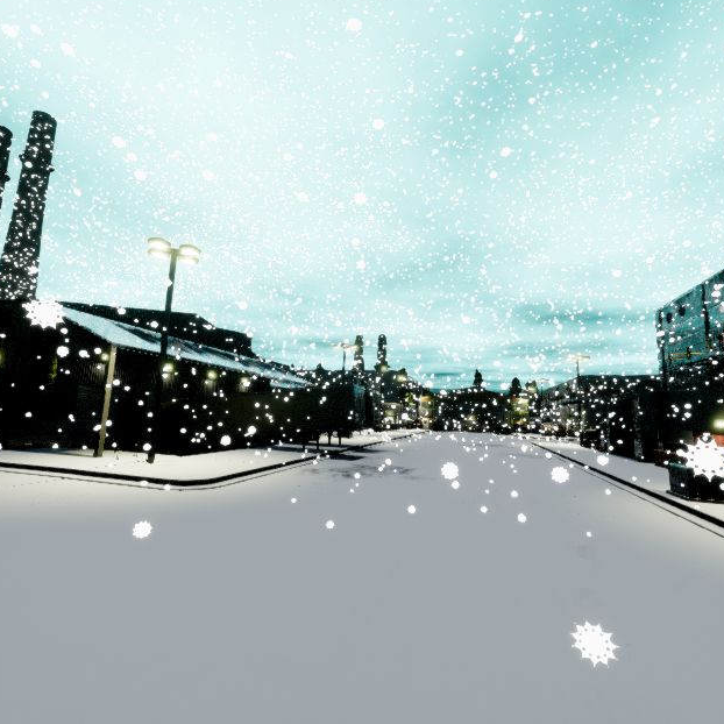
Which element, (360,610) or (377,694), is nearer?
(377,694)

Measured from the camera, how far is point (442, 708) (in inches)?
135

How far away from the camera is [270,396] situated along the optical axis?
80.0ft

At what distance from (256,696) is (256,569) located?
3003 mm

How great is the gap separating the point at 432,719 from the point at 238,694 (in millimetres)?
1823

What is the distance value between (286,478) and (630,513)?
472 inches

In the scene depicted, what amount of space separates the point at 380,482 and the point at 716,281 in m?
34.3

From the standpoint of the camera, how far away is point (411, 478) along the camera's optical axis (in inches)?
645

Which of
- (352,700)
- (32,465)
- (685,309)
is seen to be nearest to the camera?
(352,700)

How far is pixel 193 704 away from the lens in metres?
3.38

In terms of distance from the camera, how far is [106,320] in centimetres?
2351

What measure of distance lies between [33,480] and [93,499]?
4.57 m

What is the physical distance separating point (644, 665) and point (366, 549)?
457cm

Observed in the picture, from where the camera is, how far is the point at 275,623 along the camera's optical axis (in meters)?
4.74

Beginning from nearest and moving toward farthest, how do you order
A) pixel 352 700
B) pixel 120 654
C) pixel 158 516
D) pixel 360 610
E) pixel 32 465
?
1. pixel 352 700
2. pixel 120 654
3. pixel 360 610
4. pixel 158 516
5. pixel 32 465

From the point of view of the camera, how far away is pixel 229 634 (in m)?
4.46

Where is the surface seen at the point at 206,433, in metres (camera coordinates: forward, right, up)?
(25.40, -10.56, -4.96)

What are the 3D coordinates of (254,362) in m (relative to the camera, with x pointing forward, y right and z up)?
(36.64, -10.54, -0.19)

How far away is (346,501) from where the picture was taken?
1170cm

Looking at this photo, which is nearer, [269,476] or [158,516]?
[158,516]

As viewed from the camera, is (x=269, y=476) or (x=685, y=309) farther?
(x=685, y=309)

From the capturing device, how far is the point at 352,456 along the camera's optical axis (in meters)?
24.2

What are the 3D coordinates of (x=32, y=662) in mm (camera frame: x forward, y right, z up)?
(3874, -3428, -3141)
